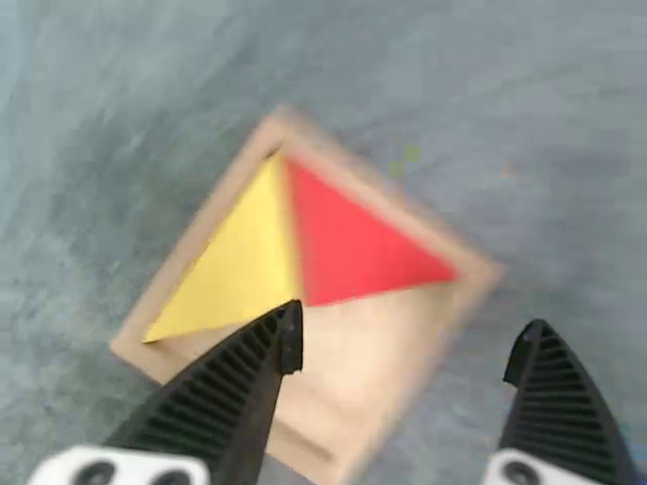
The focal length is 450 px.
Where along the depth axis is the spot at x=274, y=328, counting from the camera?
11.6 cm
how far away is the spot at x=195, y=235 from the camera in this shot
19.5 cm
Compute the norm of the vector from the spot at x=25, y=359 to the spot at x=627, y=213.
26.9 cm
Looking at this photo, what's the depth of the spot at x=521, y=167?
19.8 cm
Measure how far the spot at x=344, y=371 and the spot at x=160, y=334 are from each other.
8.1 cm
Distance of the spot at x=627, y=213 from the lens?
20.1 cm
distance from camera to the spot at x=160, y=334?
19.6 cm
